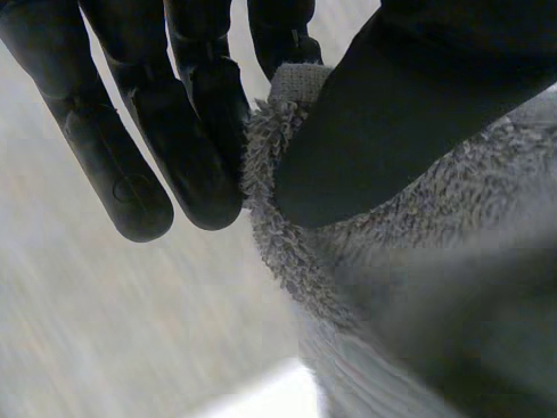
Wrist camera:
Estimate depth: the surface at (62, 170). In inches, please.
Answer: Roughly 22.9 in
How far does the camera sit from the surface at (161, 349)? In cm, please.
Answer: Roughly 59.9 cm
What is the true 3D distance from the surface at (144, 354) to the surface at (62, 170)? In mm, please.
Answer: Roughly 271 mm
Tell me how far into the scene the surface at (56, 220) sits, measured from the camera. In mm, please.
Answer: Roughly 579 mm
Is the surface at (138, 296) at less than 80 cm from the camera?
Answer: Yep
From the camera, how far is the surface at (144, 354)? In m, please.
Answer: Roughly 0.595 m
